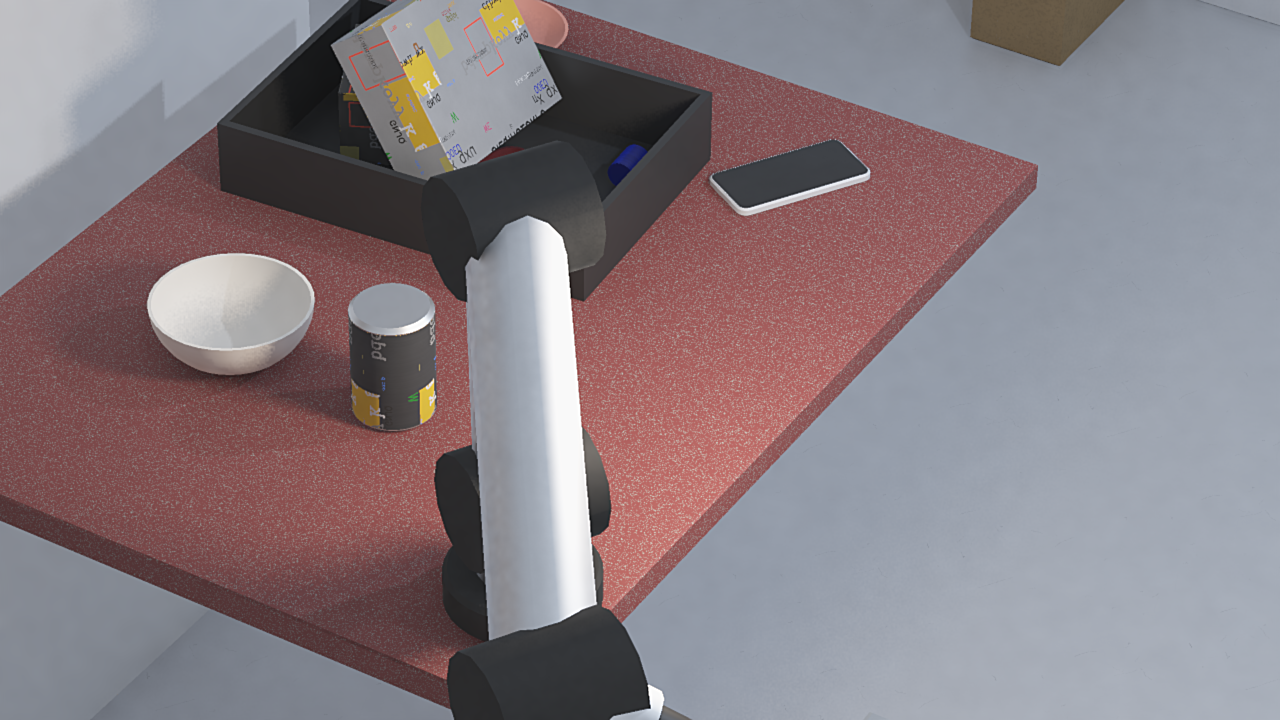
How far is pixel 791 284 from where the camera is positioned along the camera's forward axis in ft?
12.500

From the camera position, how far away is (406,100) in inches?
149.94

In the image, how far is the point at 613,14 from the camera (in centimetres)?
562.8

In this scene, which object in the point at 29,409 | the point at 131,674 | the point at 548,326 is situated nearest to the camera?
the point at 548,326

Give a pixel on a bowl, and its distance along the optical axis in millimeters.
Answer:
[231, 312], 3748 millimeters

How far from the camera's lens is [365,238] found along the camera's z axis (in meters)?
3.860

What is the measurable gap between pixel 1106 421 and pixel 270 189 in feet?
4.520

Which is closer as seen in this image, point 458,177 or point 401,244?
point 458,177

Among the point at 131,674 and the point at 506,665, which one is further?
the point at 131,674

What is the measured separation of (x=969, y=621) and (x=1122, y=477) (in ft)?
1.058

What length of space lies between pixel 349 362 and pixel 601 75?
0.435m

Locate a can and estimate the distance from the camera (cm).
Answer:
(392, 357), 357.4 cm

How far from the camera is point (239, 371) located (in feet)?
11.993

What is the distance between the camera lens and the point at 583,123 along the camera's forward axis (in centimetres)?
400.9

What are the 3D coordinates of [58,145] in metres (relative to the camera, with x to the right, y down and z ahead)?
(-0.561, -0.207, 4.068)

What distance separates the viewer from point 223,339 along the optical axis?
3.725 metres

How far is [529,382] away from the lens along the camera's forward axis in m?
3.078

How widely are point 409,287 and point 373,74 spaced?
0.939ft

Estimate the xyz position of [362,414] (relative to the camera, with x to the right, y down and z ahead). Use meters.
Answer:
(-0.238, 0.047, 3.624)
